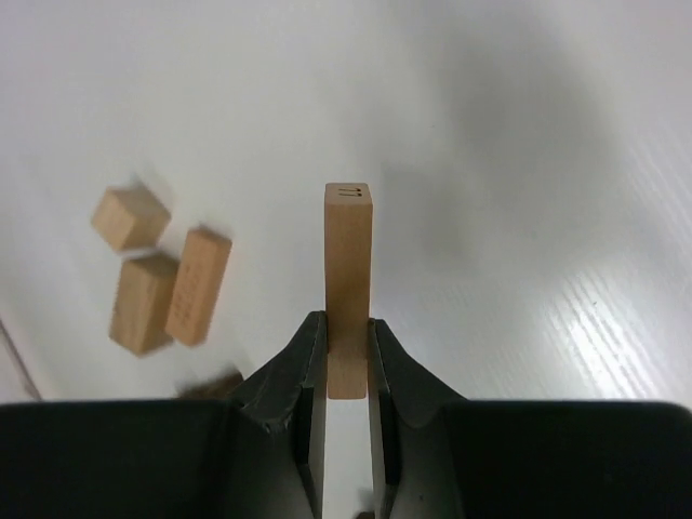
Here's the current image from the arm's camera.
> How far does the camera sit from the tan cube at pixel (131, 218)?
10.1 inches
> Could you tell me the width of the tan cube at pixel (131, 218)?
1.7 inches
